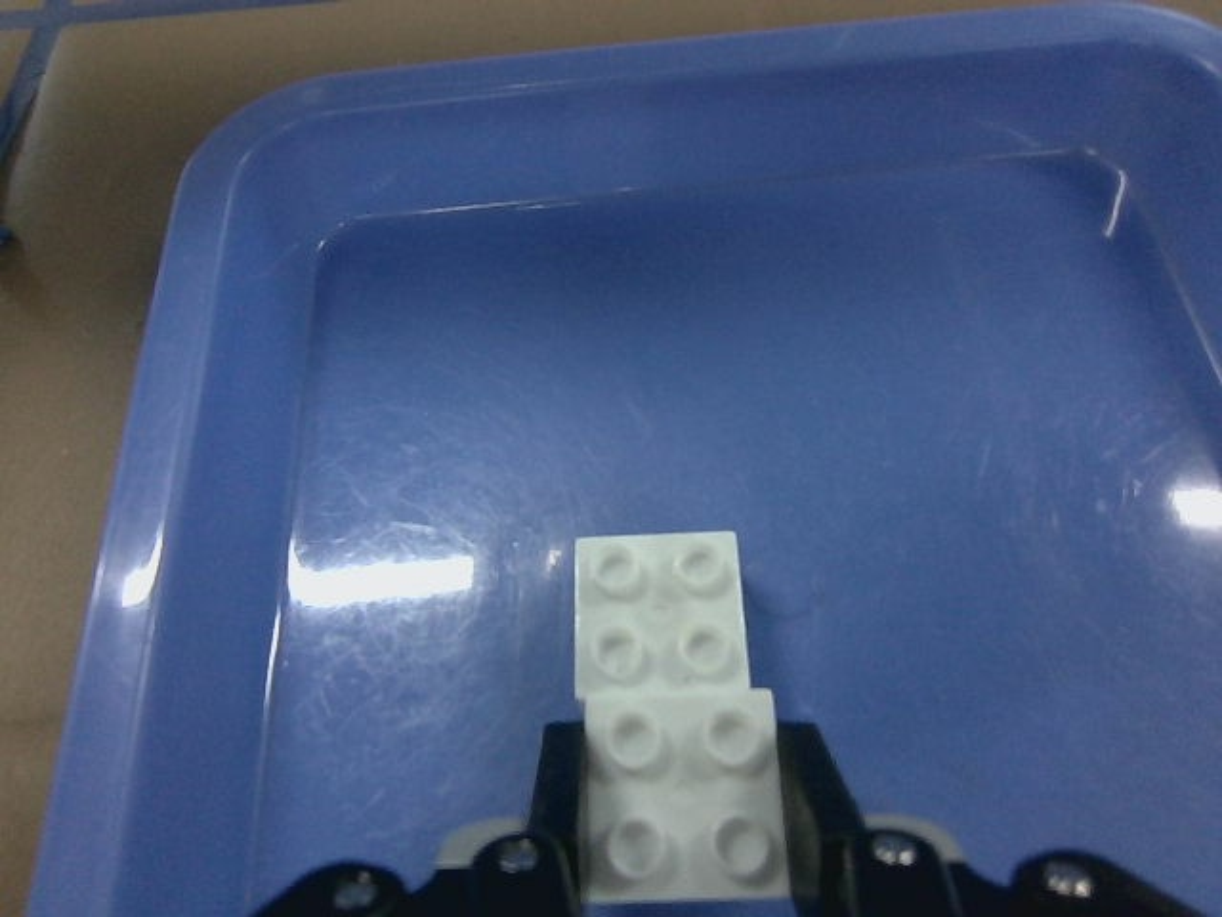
How wide is the block @ [659, 597] where the fingers would close on it?
0.031 m
